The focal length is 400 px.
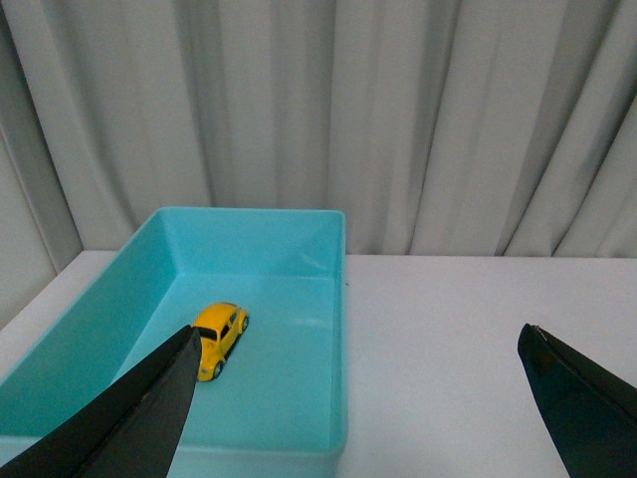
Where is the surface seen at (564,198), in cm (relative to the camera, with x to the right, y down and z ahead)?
(31.4, -5.9, 50.1)

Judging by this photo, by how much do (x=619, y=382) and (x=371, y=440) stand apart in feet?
0.999

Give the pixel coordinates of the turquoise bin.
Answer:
(339, 330)

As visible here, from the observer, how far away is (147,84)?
0.428 meters

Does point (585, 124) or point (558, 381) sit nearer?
point (558, 381)

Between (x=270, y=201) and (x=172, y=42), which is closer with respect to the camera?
(x=172, y=42)

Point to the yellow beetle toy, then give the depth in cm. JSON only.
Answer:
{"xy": [220, 340], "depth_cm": 38.0}

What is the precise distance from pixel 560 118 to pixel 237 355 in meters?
0.454

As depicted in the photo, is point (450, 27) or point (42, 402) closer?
point (42, 402)

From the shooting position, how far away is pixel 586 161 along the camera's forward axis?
1.555ft

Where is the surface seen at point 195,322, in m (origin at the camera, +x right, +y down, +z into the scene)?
(-0.120, 0.076, 0.388)

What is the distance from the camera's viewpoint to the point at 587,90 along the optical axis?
17.29 inches

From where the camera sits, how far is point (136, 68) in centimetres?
42.0

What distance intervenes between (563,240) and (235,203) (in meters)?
0.456

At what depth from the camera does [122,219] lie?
1.756 feet

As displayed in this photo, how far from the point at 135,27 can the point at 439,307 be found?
46.0 centimetres

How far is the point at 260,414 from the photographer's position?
14.13 inches

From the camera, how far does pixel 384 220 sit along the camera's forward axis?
53.2 cm

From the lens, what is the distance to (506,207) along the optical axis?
1.665 feet
